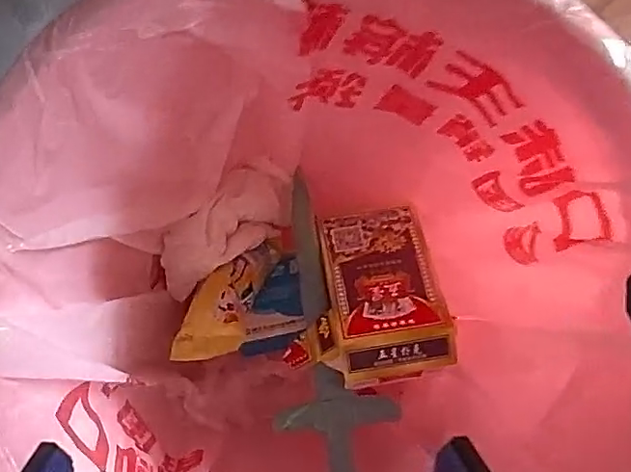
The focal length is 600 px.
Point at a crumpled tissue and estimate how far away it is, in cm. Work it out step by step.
Position in the image: (221, 230)
Endpoints: (162, 268), (291, 173)
Span in the image = sqrt((291 - 162)^2 + (268 - 173)^2) = 160 px
Actual span ≈ 9.1 cm
Distance from the camera = focal length * actual span / span in the image = 600 * 9.1 / 160 = 34.1 cm
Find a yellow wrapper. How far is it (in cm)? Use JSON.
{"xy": [221, 317], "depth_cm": 30.7}
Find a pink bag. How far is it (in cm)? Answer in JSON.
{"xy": [86, 221], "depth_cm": 22.9}
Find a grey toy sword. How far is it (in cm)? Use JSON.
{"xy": [337, 442], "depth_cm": 30.4}
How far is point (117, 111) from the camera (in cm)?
20.0
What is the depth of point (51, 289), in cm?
21.6
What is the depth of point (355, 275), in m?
0.32
